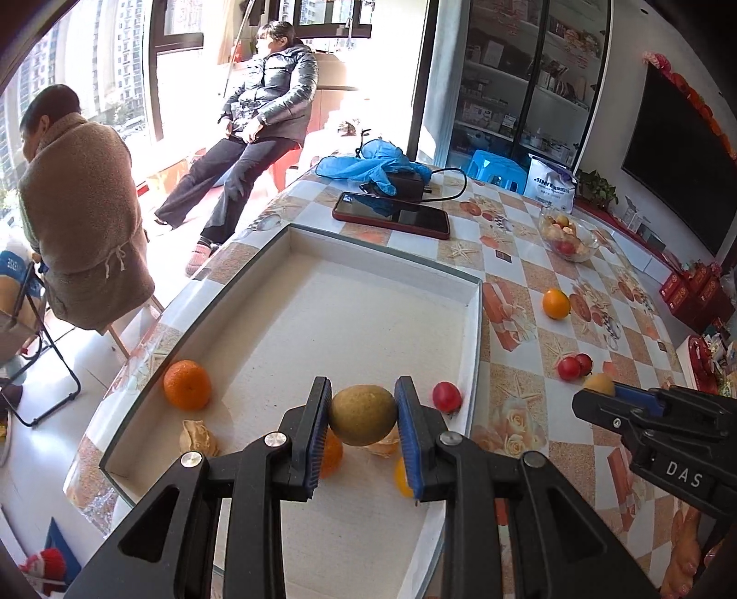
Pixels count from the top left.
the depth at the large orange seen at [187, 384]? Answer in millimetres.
158 mm
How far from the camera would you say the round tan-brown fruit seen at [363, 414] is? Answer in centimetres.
10.1 cm
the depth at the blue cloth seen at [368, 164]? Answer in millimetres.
403 mm
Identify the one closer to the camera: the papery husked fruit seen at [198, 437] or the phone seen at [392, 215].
The papery husked fruit
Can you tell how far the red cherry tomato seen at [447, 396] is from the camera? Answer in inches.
7.4 in
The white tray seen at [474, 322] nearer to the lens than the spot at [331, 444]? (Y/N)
N
